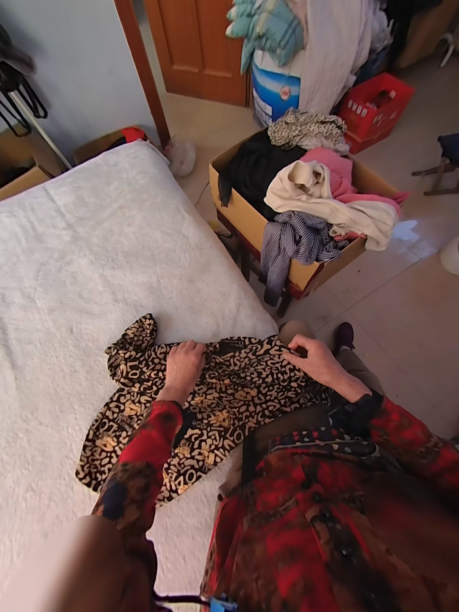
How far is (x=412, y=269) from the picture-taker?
121.4cm

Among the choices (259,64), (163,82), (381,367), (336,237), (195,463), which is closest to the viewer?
(195,463)

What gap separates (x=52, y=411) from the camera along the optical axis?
50.2 cm

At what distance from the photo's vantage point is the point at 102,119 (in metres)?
1.255

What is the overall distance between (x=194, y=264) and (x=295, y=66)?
4.528ft

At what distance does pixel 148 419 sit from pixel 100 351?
277mm

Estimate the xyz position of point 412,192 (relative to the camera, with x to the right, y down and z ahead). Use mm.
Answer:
(1314, -819, 1530)

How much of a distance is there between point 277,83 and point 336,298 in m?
1.261

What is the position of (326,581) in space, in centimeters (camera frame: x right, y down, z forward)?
(7.6, 21.5, 16.6)

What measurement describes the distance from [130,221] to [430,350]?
4.909 feet

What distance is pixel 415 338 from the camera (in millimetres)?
1112

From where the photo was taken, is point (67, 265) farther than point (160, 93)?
No

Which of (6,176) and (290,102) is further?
(290,102)

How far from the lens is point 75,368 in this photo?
532mm

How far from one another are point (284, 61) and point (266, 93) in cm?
19.7

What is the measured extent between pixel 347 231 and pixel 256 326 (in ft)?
1.077

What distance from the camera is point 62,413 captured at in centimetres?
50.1

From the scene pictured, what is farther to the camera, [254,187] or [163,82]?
[163,82]

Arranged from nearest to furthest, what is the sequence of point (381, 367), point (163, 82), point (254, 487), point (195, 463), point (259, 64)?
point (254, 487), point (195, 463), point (381, 367), point (259, 64), point (163, 82)

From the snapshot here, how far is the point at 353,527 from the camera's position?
19.8 centimetres

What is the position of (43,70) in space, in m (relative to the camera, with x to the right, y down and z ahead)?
(-0.880, -1.113, 1.006)

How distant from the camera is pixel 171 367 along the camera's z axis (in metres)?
0.465

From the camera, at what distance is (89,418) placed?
1.622 ft
